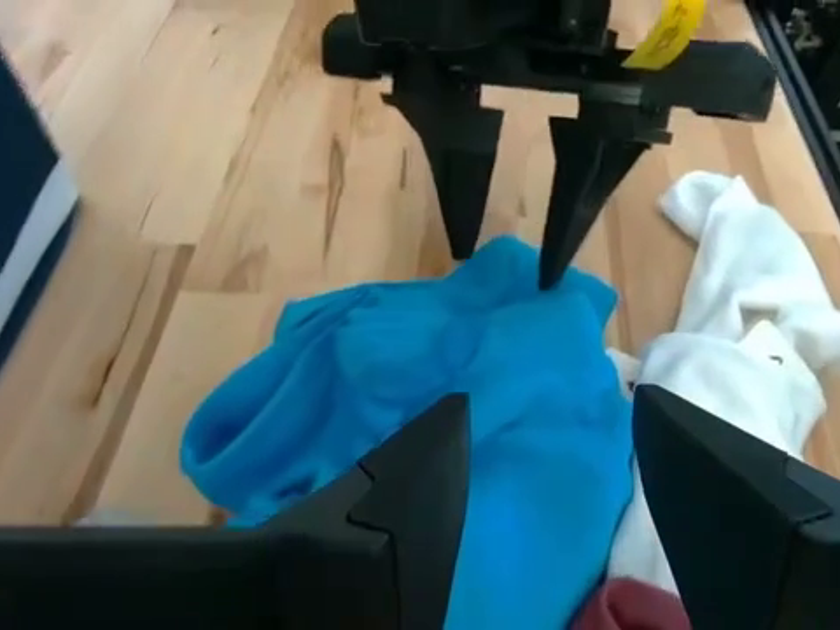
Operator: If the camera were level and pointing due north, would the maroon garment near x=627, y=604 be toward the east or west?
Robot: east
Operator: Pushing the maroon garment near x=627, y=604 leftward: does that bring it nearer the image centre?
Robot: yes
